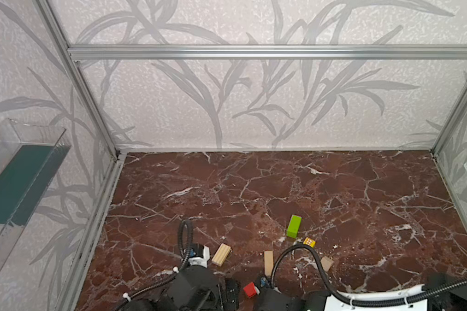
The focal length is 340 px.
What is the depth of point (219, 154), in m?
1.233
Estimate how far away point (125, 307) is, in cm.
56.0
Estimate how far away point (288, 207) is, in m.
1.088
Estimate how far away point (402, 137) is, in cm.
125.4
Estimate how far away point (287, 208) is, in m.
1.086
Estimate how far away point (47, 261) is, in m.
0.911
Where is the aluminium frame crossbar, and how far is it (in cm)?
(76, 52), 95.7 cm
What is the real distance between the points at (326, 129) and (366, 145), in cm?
18.1
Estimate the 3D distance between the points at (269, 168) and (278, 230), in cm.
25.4
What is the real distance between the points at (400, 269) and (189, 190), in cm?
69.0
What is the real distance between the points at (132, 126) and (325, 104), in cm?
67.7
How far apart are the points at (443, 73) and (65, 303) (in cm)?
129.2
